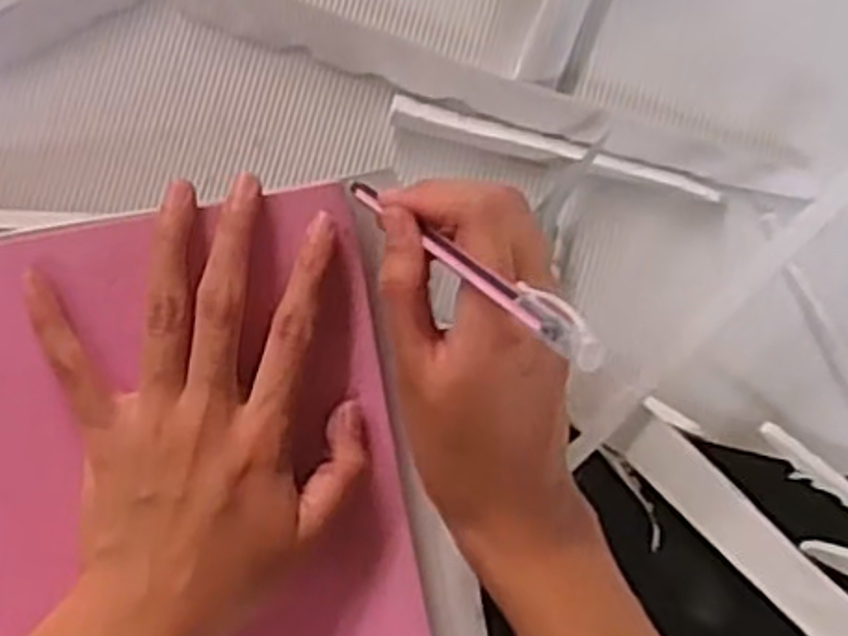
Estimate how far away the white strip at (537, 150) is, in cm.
41.8
